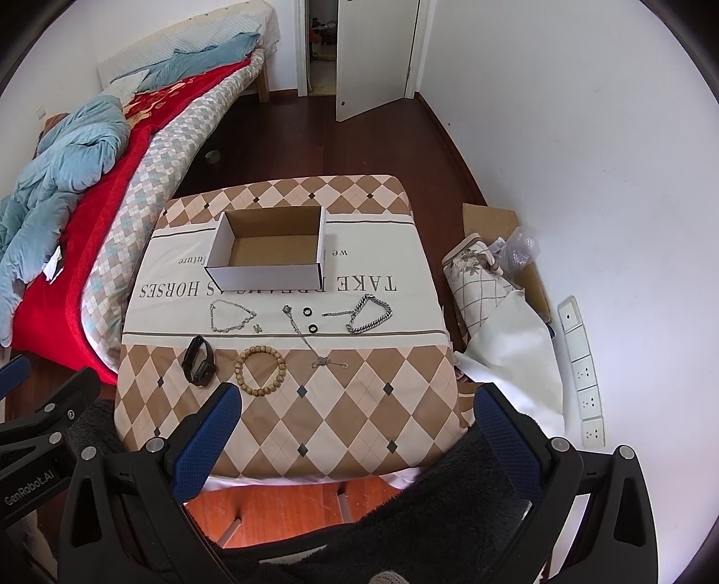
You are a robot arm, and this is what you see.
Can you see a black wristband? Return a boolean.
True
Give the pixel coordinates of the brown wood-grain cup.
Not visible
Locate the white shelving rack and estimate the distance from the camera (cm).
Not in the image
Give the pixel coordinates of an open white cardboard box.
column 270, row 249
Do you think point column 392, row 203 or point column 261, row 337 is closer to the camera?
Point column 261, row 337
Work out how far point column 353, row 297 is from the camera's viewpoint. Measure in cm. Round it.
44 centimeters
